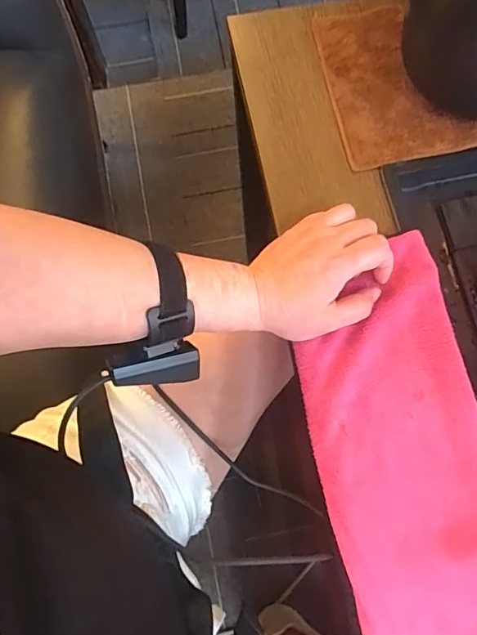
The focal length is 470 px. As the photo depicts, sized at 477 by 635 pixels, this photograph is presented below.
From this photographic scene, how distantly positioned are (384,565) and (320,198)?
318 mm

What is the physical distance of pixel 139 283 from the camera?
321 mm

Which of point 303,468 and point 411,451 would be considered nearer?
point 411,451

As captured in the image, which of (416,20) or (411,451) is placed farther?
(416,20)

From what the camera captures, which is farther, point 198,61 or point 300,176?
point 198,61

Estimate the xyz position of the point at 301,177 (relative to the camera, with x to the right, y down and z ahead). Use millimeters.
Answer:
(60, -128, 451)

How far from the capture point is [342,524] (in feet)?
1.143

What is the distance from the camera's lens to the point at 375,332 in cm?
39.1

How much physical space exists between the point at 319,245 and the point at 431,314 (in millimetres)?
112

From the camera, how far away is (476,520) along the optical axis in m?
0.337

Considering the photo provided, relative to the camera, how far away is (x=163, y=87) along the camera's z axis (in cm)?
114.5

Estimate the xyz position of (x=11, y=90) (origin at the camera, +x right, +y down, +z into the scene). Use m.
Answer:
(-0.286, -0.285, 0.651)

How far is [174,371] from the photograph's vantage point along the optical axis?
380 millimetres

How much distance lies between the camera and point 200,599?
1.106ft

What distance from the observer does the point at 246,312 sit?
37.2 cm

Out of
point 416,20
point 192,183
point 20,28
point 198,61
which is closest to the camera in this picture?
point 416,20

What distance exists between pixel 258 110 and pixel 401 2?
0.614 feet

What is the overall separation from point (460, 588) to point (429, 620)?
1.28 inches

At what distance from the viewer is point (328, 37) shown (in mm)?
493

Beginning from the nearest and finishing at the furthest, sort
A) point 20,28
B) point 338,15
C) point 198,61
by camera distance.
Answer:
point 338,15 < point 20,28 < point 198,61

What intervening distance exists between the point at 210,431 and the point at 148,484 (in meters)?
0.076

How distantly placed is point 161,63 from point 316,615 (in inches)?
48.71

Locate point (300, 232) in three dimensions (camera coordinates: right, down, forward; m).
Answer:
(0.053, -0.069, 0.398)
